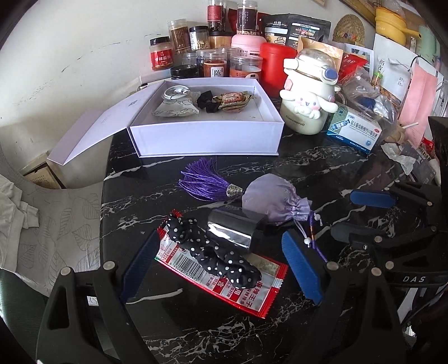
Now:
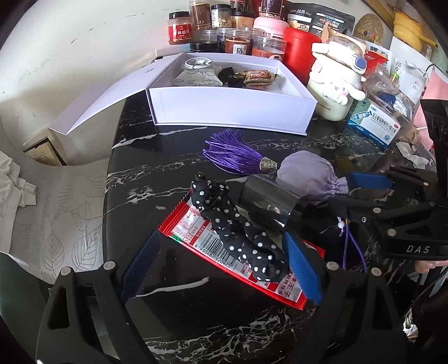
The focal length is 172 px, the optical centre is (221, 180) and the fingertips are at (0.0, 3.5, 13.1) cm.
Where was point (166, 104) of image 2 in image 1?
[146, 140]
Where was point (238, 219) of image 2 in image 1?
[209, 245]
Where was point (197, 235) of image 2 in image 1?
[171, 255]
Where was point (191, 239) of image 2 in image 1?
[167, 258]
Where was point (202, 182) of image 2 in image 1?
[175, 221]
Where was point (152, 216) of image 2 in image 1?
[138, 239]
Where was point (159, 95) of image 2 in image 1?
[139, 133]
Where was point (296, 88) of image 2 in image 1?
[269, 108]
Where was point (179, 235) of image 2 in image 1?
[158, 255]
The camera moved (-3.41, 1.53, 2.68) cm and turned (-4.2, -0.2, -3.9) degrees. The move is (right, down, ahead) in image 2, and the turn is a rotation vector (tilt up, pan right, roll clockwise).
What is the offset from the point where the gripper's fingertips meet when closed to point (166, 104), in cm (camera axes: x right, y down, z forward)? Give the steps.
In image 1: (146, 140)
Lens distortion: too large to triangulate
Depth ≈ 20.5 cm
Right of the camera ≈ -7.3 cm
Down from the camera ≈ -10.0 cm
Offset = (right, down, depth) - fingertips = (-7.3, -10.0, 20.5) - (0.0, 3.5, 13.1) = (-7.3, -13.5, 7.4) cm
Between the fingers? no
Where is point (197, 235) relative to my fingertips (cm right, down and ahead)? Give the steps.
In image 1: (171, 255)
Lens distortion: too large to triangulate
Depth ≈ 13.1 cm
Right of the camera ≈ -1.9 cm
Down from the camera ≈ 4.4 cm
Offset = (right, down, depth) - fingertips = (-1.9, 4.4, 13.1) - (0.0, 3.5, 13.1) = (-1.9, 0.9, 0.0) cm
Between the fingers? yes
